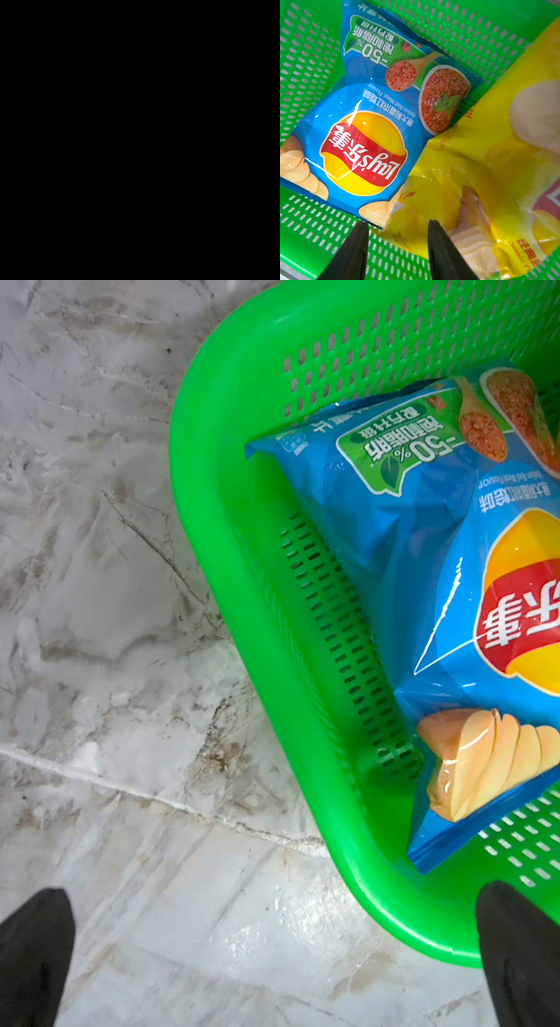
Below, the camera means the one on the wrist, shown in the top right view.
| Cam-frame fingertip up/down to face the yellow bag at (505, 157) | up |
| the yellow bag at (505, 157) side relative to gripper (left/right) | right |
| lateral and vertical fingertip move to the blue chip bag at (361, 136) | left by 1.3 inches, then up by 1.1 inches |
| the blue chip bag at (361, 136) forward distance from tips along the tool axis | 2.4 inches |
